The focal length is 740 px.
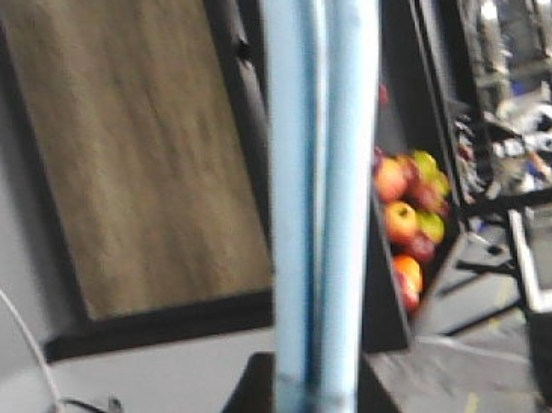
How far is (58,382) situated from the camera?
60.32 inches

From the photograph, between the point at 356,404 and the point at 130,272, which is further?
the point at 130,272

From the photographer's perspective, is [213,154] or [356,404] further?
[213,154]

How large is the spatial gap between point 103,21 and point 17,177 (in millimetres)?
354

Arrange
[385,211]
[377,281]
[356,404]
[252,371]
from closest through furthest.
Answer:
1. [356,404]
2. [252,371]
3. [377,281]
4. [385,211]

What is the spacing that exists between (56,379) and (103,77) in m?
0.621

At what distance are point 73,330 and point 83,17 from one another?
610mm

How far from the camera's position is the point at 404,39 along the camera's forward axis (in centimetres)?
177.9

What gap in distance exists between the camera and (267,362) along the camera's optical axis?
0.366ft

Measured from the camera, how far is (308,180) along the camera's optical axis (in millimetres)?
79

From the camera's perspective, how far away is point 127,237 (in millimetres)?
1404

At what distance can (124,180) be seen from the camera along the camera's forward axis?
1.377m

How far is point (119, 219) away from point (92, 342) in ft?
0.888

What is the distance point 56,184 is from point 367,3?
1424mm

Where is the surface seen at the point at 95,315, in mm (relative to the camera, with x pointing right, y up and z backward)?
(-351, -214, -1474)

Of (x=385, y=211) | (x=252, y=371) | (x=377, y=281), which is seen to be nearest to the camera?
(x=252, y=371)

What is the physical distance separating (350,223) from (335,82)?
0.015 metres

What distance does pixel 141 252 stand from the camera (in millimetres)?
1401

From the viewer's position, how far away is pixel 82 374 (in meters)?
1.602

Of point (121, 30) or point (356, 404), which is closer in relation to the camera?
point (356, 404)

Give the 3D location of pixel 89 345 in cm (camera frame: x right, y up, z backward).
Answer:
(-36.7, -27.6, -149.2)

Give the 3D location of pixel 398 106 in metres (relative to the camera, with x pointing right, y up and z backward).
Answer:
(0.300, 0.244, -1.806)

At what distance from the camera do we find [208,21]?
4.118 feet
